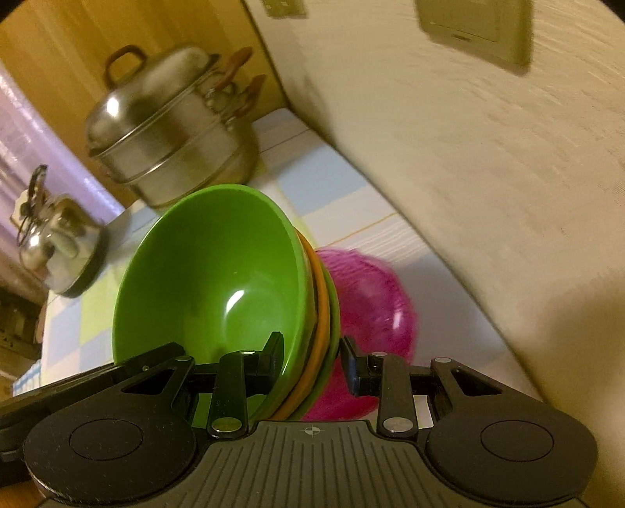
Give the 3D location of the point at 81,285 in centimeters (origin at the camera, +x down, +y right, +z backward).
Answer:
(3.4, -53.5, -53.1)

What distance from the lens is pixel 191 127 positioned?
1.201 feet

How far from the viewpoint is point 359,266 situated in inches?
11.87

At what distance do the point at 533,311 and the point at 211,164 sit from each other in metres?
0.461

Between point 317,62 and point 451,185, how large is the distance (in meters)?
0.272

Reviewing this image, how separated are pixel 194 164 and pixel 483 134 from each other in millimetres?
394

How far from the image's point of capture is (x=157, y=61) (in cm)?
30.8

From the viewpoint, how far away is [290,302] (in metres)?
0.173

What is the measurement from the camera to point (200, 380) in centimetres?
8.5

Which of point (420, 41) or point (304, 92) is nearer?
point (420, 41)

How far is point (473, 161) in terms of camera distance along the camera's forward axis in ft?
0.619

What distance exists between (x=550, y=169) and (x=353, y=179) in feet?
1.101

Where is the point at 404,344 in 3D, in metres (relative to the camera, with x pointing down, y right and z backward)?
(0.065, 0.084, -0.245)

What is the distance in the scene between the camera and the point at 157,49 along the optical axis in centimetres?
41.4

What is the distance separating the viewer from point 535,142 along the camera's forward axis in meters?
0.118

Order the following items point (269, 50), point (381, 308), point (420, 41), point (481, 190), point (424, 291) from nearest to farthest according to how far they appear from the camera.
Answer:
1. point (420, 41)
2. point (481, 190)
3. point (381, 308)
4. point (424, 291)
5. point (269, 50)

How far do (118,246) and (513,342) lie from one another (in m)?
0.747

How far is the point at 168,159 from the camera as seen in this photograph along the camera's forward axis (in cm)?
38.4

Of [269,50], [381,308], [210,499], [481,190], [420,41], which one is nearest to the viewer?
[210,499]

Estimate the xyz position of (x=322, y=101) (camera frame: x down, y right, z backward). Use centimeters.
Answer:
(-28.1, 2.1, -42.9)

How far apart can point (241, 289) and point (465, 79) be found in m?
0.209

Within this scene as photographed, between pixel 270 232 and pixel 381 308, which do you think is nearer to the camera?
pixel 270 232

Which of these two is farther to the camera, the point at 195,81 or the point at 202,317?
the point at 195,81
